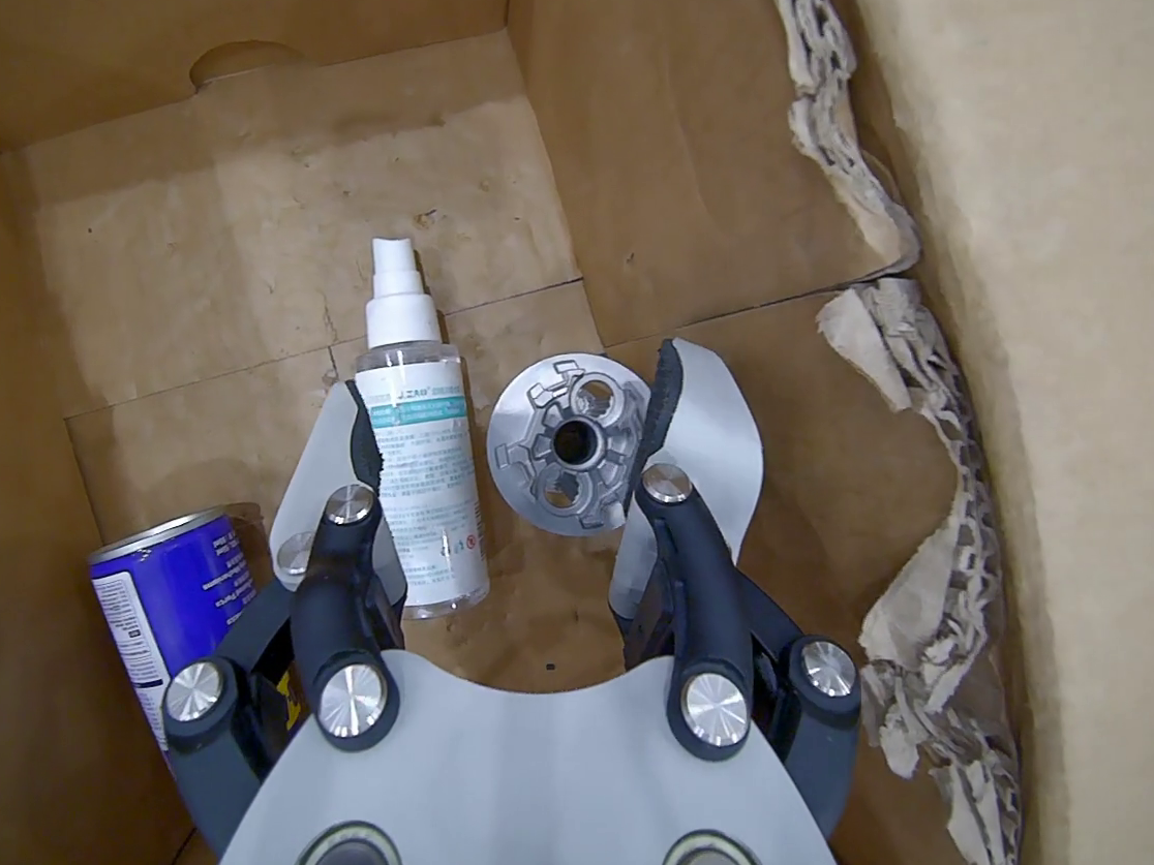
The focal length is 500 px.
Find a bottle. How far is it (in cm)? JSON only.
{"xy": [407, 379], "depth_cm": 17.0}
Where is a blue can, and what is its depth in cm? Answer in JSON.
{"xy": [173, 584], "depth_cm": 15.9}
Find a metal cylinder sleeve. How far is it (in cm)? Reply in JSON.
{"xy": [564, 428], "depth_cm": 15.4}
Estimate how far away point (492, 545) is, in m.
0.206
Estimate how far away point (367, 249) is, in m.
0.203
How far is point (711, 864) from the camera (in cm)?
6.3
